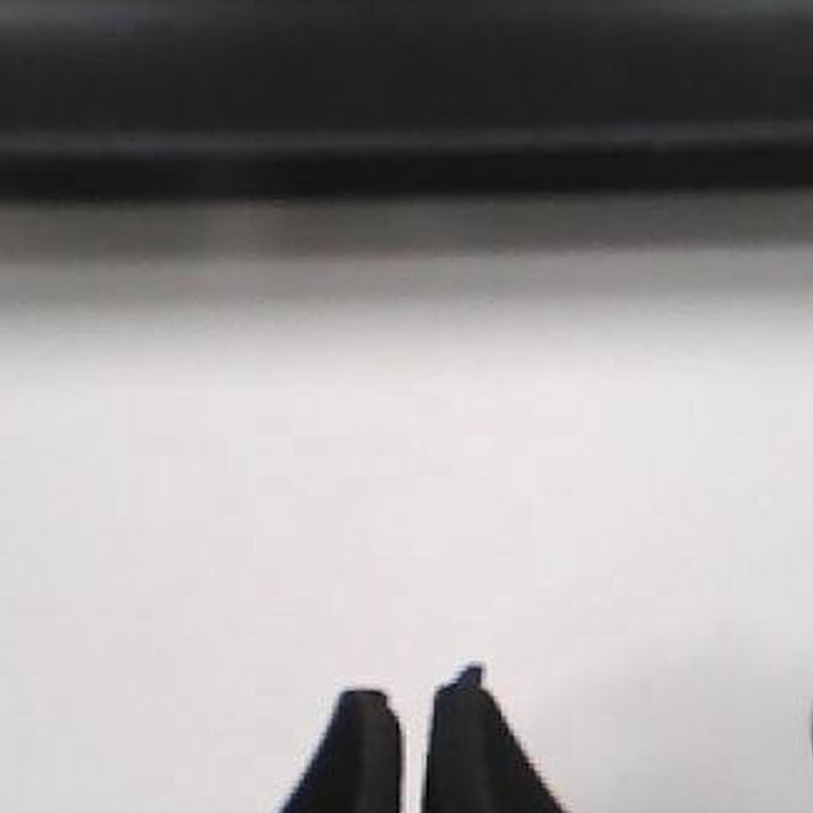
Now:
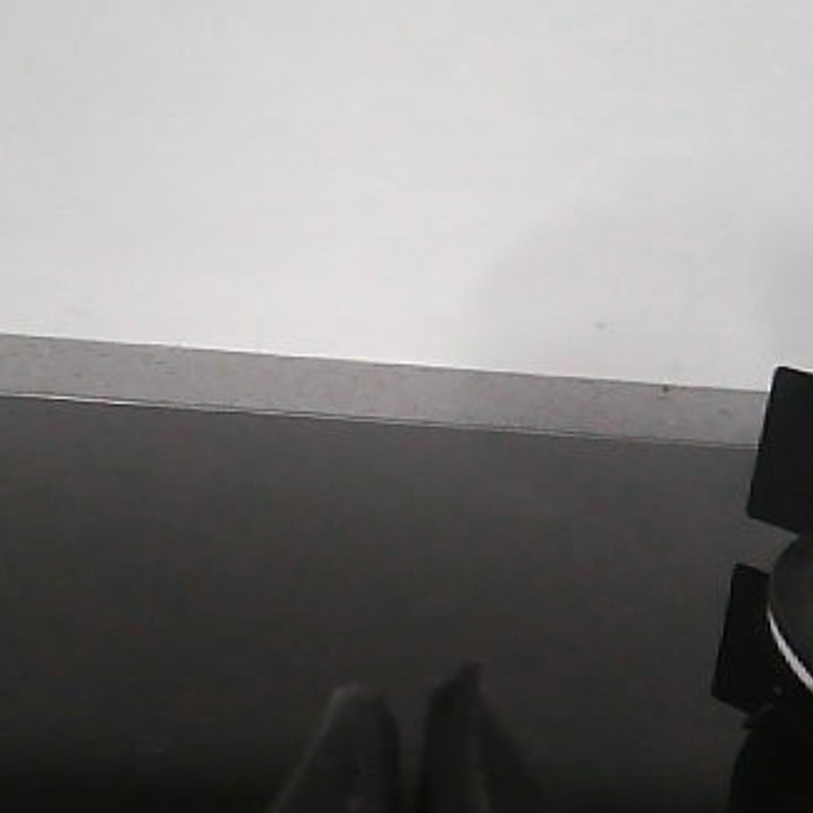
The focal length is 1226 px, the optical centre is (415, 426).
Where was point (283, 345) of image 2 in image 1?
out of view
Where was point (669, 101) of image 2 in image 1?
[660, 572]
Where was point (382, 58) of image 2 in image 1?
[385, 565]
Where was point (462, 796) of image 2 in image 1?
on the gripper
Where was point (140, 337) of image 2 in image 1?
out of view
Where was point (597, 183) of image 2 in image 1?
[602, 650]
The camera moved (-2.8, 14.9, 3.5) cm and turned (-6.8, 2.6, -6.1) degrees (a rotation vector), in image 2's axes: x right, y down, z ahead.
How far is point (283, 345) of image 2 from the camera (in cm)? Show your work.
In image 1: out of view, so can't triangulate
Estimated depth: about 56.1 cm
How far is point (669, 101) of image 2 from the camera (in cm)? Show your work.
In image 1: (660, 572)
Lens distortion: small
Corrected for the turn = (660, 572) rotated by (6.8, -2.6, 6.1) degrees = (592, 447)
Disparity in y = 447 - 101 = 346 px
Pixels from centre = 447 - 426 = 21 px
Depth = (focal length * move down - pixels from centre * move ahead) / disparity = (1226 * 14.9 - 21 * 3.5) / 346 = (18267.4 - 73.5) / 346 = 18193.9 / 346 = 52.6 cm
